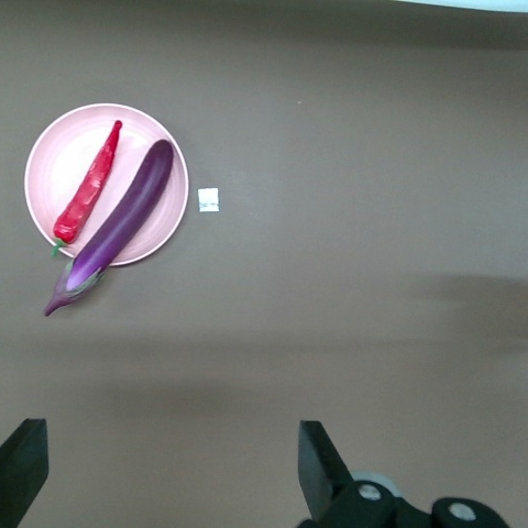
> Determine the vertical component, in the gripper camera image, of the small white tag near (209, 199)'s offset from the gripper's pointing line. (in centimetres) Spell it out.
Twelve centimetres up.
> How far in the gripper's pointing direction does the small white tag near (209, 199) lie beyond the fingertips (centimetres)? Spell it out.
Forty centimetres.
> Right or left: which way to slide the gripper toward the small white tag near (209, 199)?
Right.
